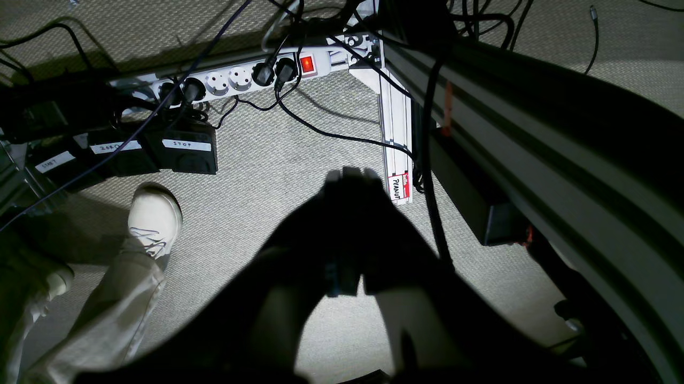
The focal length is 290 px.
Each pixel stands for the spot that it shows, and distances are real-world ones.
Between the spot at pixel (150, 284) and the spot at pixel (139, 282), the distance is 0.027 m.
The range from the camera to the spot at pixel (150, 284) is 0.723 m.
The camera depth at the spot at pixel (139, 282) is 0.702 m.
